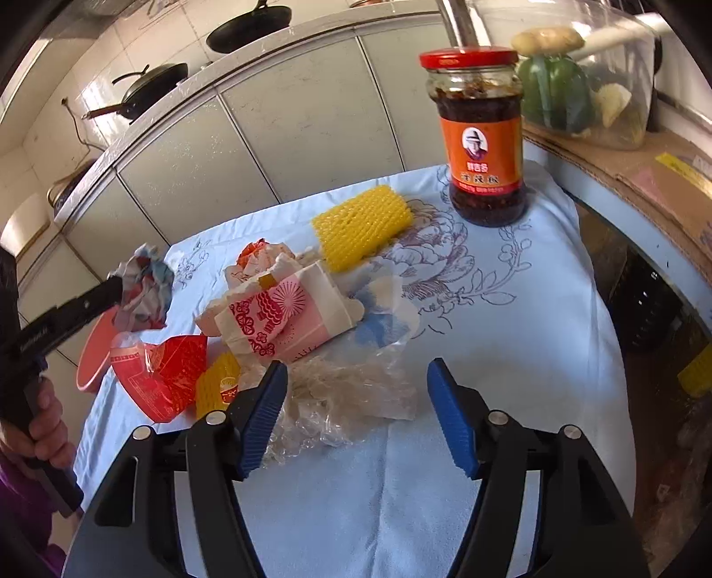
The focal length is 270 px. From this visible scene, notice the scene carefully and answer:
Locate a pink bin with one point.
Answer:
[96,351]

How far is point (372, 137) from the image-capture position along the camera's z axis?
704 mm

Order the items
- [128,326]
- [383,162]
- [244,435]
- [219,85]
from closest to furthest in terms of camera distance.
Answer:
[244,435], [128,326], [219,85], [383,162]

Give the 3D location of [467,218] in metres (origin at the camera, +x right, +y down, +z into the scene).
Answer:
(0.089, -0.061, 0.202)

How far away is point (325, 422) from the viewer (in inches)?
5.11

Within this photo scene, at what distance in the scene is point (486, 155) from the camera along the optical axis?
0.487ft

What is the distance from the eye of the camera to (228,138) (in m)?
0.600

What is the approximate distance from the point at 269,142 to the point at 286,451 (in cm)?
74.2

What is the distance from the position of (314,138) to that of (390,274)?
64.3cm

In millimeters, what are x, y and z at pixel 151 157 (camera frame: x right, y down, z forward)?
(-584, -388, 548)

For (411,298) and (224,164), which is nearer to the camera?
(411,298)

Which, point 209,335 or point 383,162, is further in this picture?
point 383,162

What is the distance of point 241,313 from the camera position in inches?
6.41

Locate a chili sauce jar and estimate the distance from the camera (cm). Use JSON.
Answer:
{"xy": [483, 134], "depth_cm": 13.7}

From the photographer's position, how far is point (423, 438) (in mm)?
122

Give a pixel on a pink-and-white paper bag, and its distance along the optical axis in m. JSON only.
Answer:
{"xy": [285, 316], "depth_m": 0.169}

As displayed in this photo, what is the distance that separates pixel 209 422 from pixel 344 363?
10.4 cm

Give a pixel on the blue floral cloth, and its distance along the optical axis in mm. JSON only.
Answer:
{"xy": [512, 356], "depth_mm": 131}

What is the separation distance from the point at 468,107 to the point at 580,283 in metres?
0.127

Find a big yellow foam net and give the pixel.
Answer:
(361, 225)

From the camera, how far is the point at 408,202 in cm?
24.1

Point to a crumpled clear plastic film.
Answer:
(347,400)

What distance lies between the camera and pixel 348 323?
0.175m
